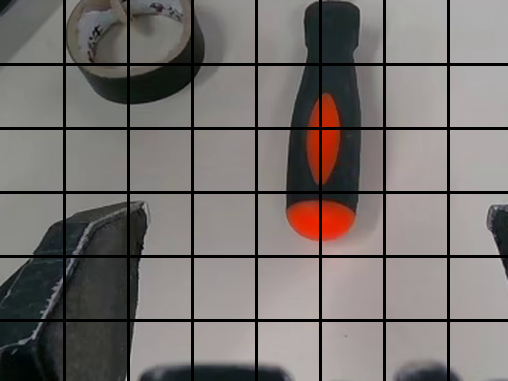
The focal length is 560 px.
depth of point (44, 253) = 7.3 centimetres
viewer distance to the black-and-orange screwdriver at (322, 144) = 19.1 centimetres
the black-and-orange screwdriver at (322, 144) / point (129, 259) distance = 10.9 centimetres
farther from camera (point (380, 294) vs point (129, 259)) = point (380, 294)
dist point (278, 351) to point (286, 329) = 0.8 centimetres
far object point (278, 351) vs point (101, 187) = point (101, 187)
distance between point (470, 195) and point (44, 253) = 16.1 centimetres
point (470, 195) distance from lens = 19.5 centimetres
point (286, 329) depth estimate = 18.3 centimetres
